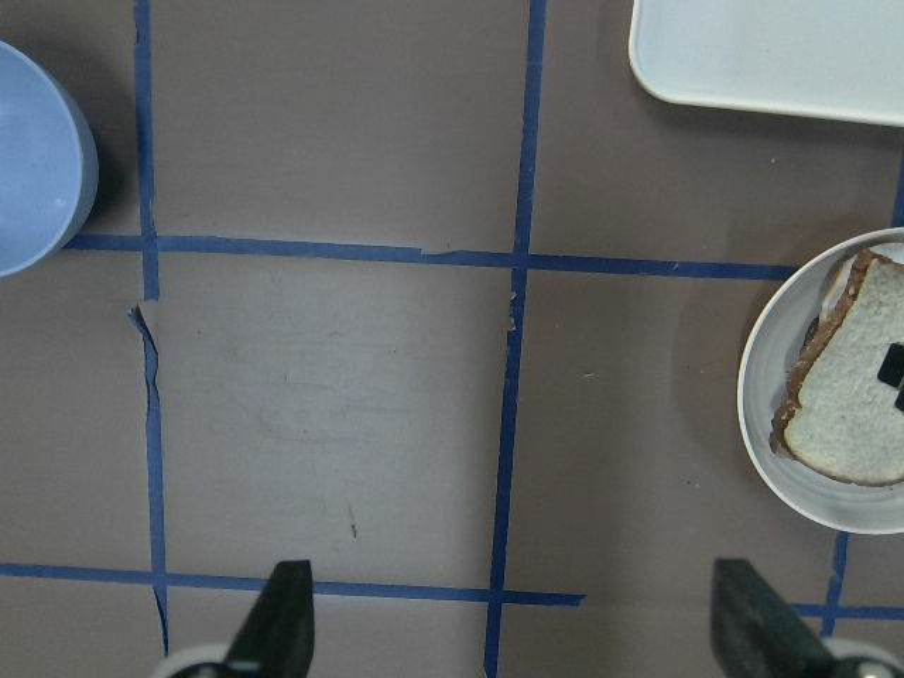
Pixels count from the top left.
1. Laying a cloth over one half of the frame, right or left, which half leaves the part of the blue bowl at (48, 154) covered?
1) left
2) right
1
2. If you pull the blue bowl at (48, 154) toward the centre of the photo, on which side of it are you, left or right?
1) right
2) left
1
